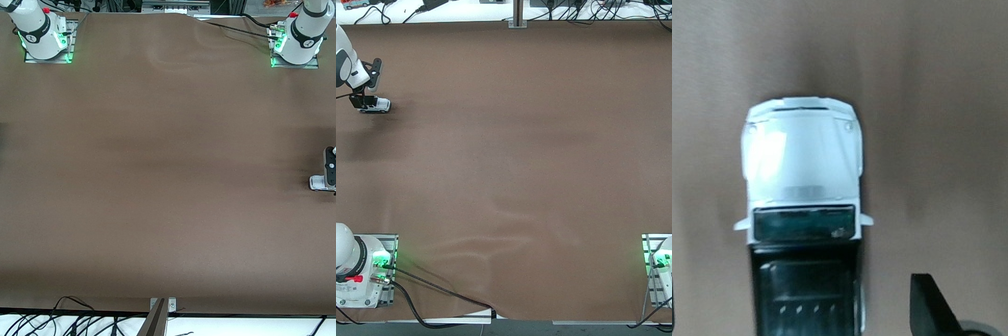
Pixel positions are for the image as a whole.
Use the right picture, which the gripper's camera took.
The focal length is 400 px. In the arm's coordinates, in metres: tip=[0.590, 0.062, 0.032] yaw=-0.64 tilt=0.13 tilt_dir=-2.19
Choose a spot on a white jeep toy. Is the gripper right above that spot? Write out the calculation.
White jeep toy: pixel (801, 187)
Going straight down, the gripper lands at: (792, 282)
Offset right in the image ≈ 0.004 m
Offset up in the image ≈ 0.039 m
Image right, in the arm's axes = (cos(yaw), sin(yaw)) = (cos(-0.64), sin(-0.64)) = (0.802, -0.597)
Image up, in the arm's axes = (-sin(yaw), cos(yaw)) = (0.597, 0.802)
Move = offset right × image right + offset up × image up = 0.004 × (0.802, -0.597) + 0.039 × (0.597, 0.802) = (0.026, 0.029) m
Goal = tip + move = (0.590, 0.062) + (0.026, 0.029) = (0.616, 0.091) m
Distance to move = √(0.026² + 0.029²) = 0.039 m
Lined up (within 0.02 m)? 0.039 ≥ 0.02, so no
